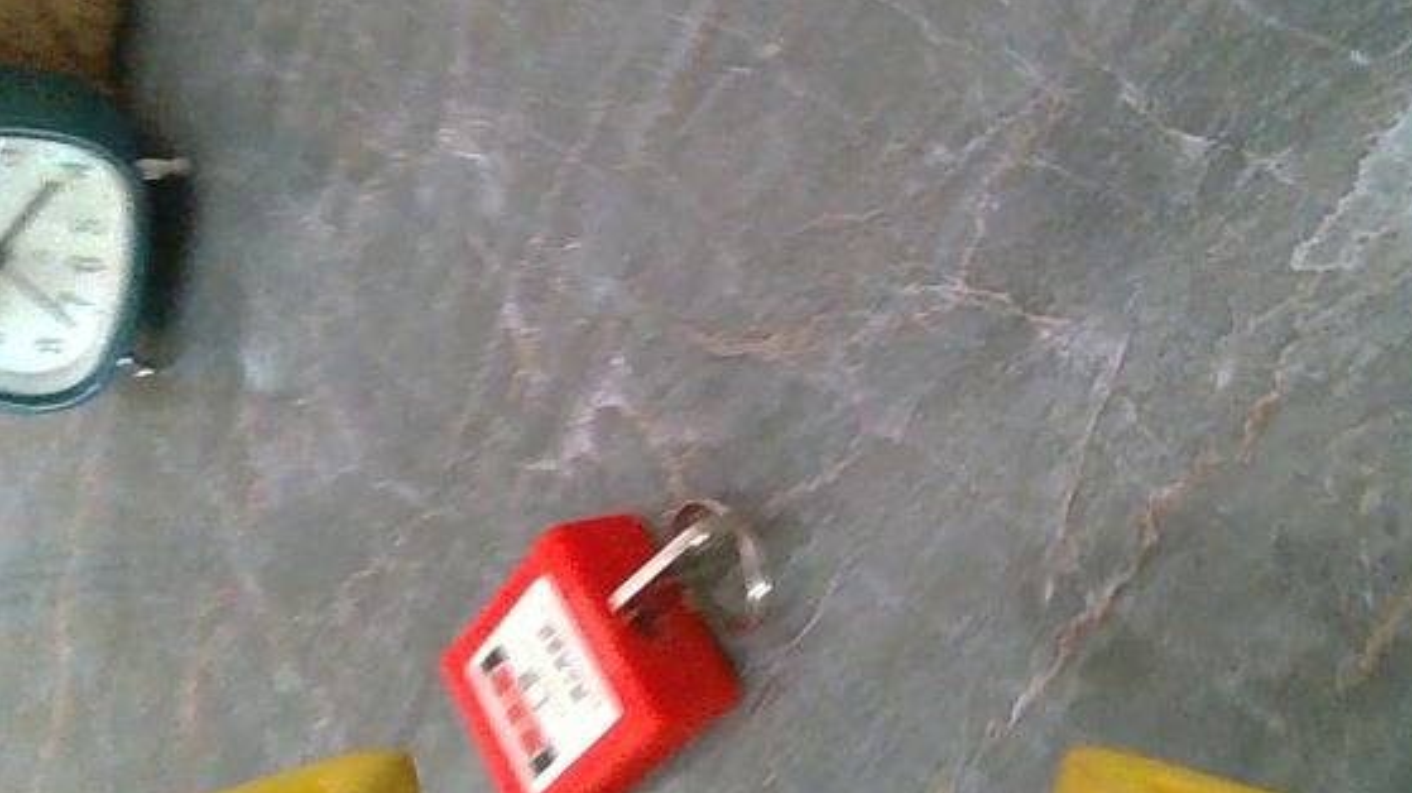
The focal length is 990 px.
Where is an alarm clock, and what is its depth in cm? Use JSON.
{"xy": [29, 183], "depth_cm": 26.0}
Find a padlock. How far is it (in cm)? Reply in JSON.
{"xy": [589, 673], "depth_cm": 15.7}
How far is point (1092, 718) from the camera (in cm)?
12.8
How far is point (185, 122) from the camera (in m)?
0.290
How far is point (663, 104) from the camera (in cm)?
17.1
